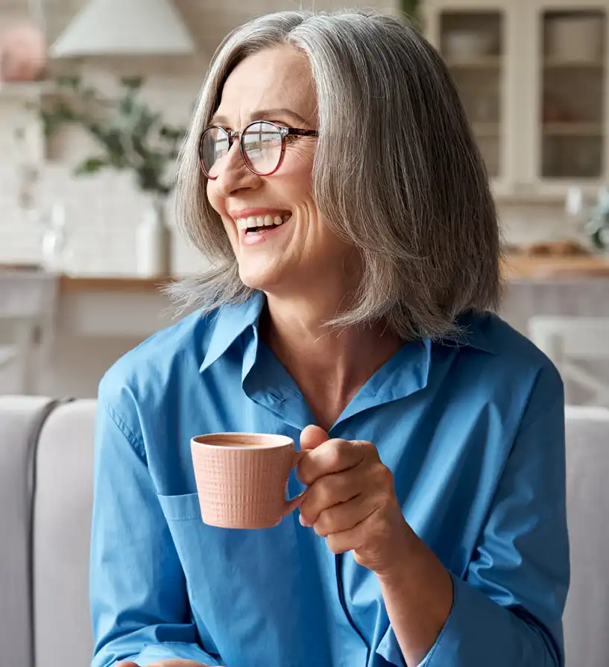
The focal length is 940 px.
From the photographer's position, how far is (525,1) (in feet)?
17.9

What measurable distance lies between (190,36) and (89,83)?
884 mm

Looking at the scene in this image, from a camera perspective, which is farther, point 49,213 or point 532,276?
point 49,213

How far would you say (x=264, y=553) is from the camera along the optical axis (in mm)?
1053

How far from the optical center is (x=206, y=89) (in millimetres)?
1103

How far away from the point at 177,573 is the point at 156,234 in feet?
7.73

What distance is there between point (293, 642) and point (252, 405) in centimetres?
27

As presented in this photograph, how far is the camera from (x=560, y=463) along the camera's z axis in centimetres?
106

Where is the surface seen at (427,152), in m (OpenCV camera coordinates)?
(0.13, -0.20, 1.03)

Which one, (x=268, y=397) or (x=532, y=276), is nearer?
(x=268, y=397)

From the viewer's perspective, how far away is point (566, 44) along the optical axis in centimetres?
550

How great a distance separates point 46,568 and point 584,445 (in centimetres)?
73

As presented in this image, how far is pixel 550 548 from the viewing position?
3.36 ft

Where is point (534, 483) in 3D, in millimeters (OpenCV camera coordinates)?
(252, 164, 1028)

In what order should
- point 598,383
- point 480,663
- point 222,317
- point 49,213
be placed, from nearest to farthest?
point 480,663 → point 222,317 → point 598,383 → point 49,213

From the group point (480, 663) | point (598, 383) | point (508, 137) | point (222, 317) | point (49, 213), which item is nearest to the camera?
point (480, 663)

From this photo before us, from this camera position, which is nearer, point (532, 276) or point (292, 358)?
point (292, 358)

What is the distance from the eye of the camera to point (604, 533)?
1.22 meters

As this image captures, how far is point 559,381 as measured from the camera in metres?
1.09

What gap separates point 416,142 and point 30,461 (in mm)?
678

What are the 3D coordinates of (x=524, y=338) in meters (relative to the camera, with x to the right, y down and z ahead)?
(0.26, 0.01, 1.13)

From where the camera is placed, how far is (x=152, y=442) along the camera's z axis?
3.50 feet

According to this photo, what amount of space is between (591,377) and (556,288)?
264mm
